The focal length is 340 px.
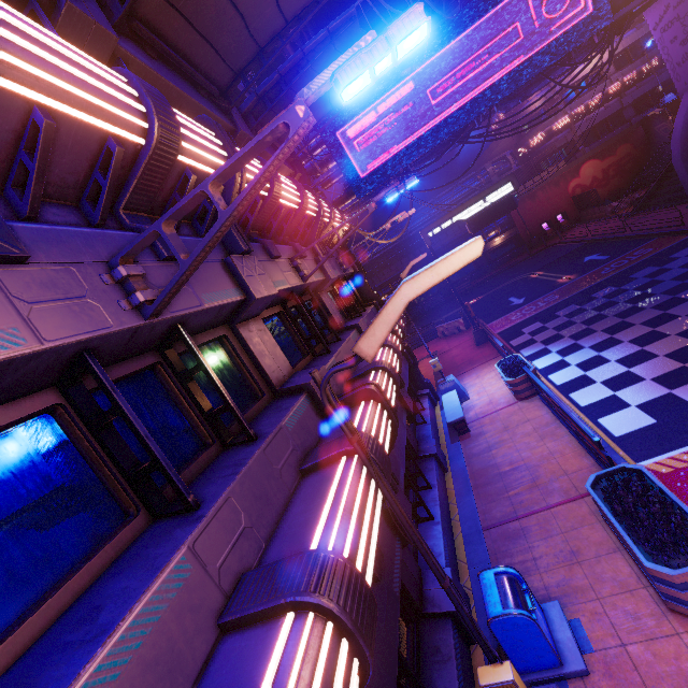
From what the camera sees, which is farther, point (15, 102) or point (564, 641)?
point (564, 641)

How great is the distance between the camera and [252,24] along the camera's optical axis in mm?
7832

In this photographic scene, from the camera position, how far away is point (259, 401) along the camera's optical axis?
5133 mm

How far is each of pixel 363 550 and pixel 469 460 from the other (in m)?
8.81

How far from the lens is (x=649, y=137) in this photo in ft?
113

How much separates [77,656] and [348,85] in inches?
152

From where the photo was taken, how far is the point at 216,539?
2770mm

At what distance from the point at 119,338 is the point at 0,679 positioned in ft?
7.28

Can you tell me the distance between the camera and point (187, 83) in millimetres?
7797

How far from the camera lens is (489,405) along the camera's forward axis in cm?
1298

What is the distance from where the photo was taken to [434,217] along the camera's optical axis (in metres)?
41.3

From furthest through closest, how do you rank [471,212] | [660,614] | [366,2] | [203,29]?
[471,212] → [366,2] → [203,29] → [660,614]

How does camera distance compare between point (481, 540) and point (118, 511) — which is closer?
point (118, 511)

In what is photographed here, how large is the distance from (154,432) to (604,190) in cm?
4743

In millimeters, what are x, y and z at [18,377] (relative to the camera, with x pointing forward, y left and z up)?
(2361, 2232, -232)

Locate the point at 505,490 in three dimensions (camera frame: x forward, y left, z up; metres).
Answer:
(8.75, -4.12, -3.73)

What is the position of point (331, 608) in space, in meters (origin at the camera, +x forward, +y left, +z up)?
(2.21, 0.08, -1.70)

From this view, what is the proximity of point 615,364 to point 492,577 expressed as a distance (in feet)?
30.1

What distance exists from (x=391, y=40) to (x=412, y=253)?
41248 millimetres

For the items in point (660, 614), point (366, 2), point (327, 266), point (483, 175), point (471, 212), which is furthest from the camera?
point (483, 175)

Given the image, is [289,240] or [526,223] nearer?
[289,240]

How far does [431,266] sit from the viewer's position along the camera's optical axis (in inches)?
107

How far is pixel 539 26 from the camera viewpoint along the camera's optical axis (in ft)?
53.3
